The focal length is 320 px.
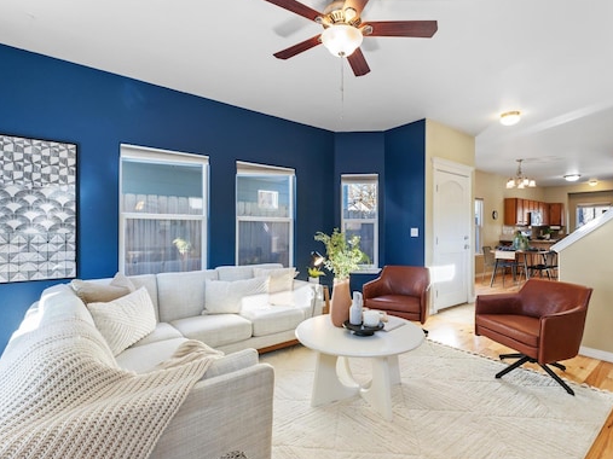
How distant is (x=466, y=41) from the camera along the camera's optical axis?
262 centimetres

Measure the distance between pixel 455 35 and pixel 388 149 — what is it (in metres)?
2.46

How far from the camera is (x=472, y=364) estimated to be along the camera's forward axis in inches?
111

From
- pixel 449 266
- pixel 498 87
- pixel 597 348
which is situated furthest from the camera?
pixel 449 266

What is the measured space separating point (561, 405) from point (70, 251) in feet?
14.4

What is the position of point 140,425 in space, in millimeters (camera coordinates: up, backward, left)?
(-631, -1052, 523)

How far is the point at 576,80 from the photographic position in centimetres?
319

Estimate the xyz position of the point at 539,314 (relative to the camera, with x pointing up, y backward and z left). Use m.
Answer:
(-0.78, -2.72, -2.15)

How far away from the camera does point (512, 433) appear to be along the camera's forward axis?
184 cm

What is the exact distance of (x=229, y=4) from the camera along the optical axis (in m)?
2.39

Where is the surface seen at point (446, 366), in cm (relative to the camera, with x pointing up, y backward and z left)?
(-127, -279, -130)

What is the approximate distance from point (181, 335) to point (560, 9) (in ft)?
12.3

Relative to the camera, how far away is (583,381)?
246 cm

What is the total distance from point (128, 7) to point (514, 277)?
8103mm

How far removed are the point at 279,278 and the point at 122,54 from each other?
8.42 ft

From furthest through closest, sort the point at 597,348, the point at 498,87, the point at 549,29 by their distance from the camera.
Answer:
the point at 498,87 > the point at 597,348 > the point at 549,29

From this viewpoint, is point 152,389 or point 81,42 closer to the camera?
point 152,389

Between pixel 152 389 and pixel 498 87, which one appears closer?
pixel 152 389

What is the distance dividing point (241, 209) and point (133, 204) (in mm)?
1232

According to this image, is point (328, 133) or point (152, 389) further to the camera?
point (328, 133)

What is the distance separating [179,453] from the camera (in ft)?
3.74

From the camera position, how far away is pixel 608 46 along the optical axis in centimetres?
258

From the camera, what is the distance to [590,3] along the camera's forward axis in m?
2.10
